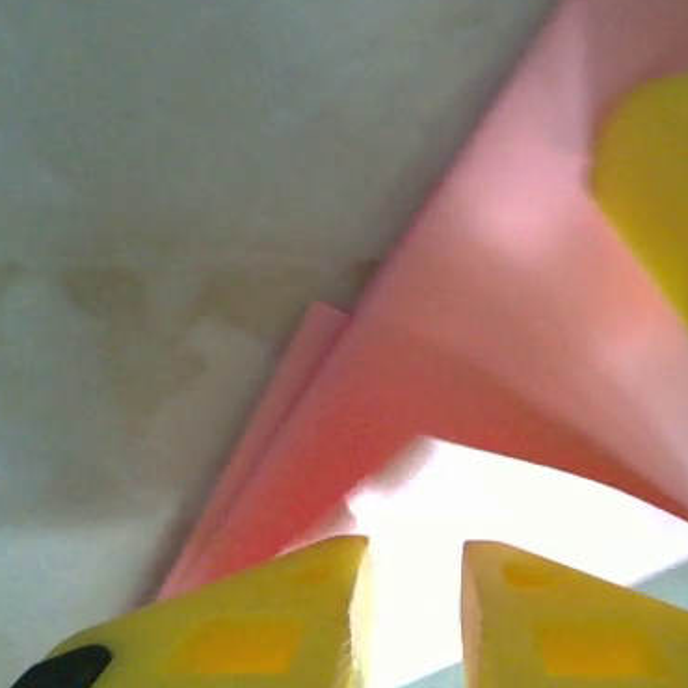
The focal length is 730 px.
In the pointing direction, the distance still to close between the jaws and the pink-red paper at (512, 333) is 31 mm.
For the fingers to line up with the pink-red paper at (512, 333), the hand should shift 14 mm to the right.
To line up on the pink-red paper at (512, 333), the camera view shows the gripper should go up.
